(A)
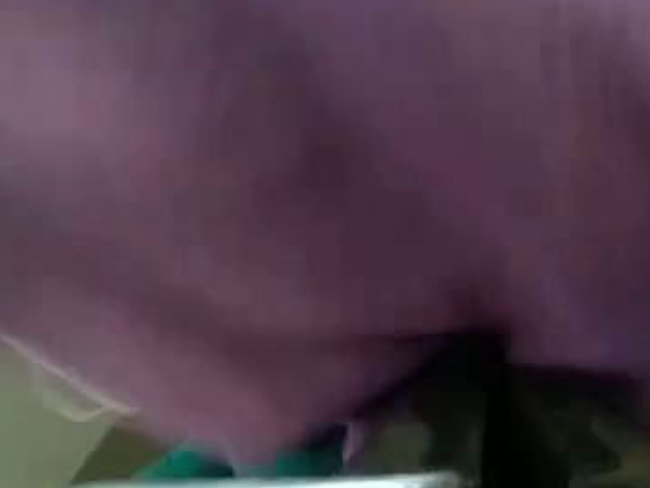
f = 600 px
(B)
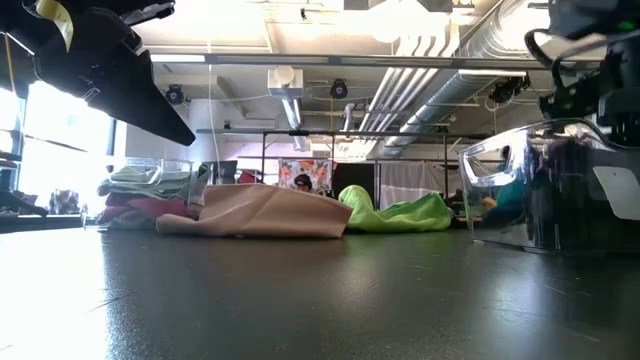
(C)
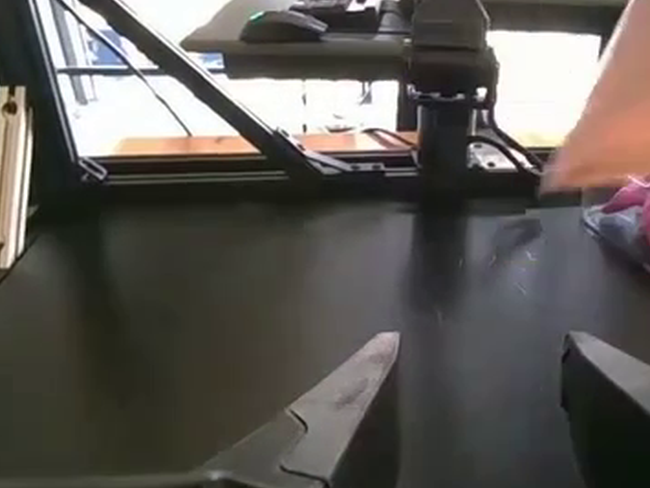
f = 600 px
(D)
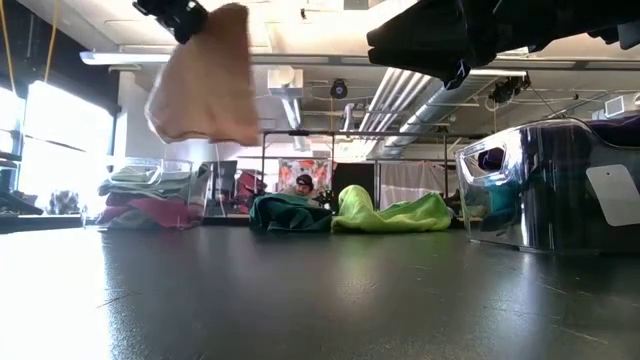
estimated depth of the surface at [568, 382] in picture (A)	77 mm
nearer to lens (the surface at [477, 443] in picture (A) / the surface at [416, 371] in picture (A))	the surface at [477, 443] in picture (A)
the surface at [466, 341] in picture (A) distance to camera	86 mm
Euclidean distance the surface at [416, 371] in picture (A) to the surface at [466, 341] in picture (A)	9 mm
